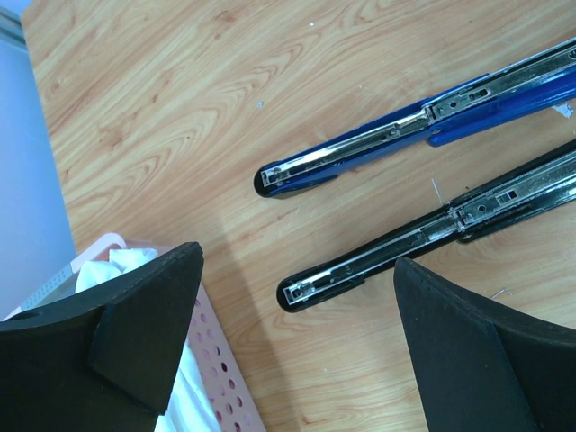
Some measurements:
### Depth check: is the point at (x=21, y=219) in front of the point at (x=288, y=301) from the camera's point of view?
No.

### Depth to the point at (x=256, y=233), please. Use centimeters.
Approximately 31.9 cm.

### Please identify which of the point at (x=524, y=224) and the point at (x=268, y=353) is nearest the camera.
The point at (x=524, y=224).

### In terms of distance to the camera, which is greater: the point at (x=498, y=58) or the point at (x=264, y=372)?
The point at (x=264, y=372).

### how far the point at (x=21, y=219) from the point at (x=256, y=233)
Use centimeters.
Approximately 30.6 cm.

